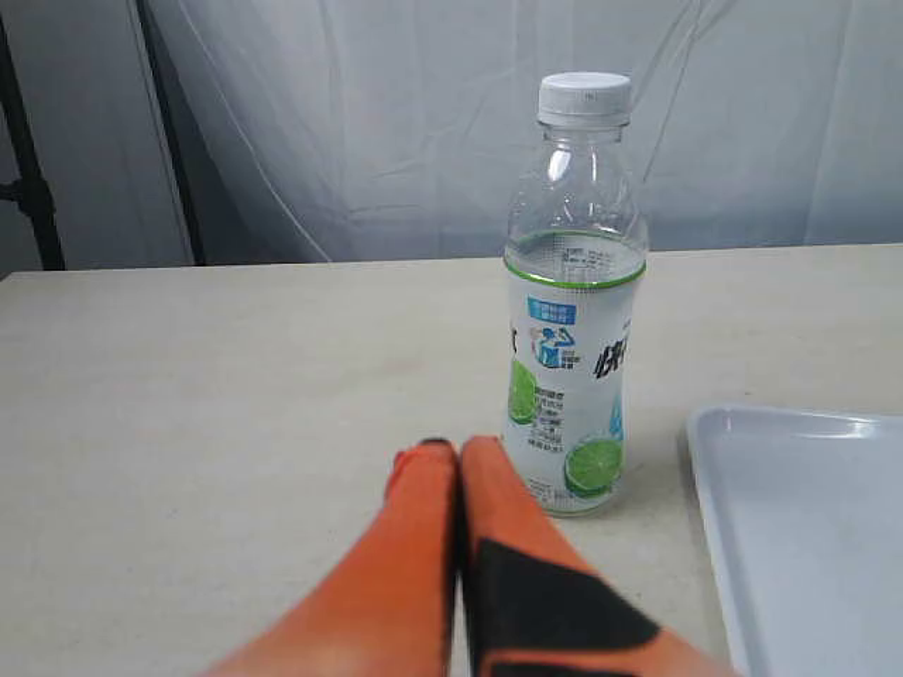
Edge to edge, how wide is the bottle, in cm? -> 6.0
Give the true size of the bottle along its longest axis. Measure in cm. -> 23.3
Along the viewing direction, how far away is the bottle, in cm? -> 32.7
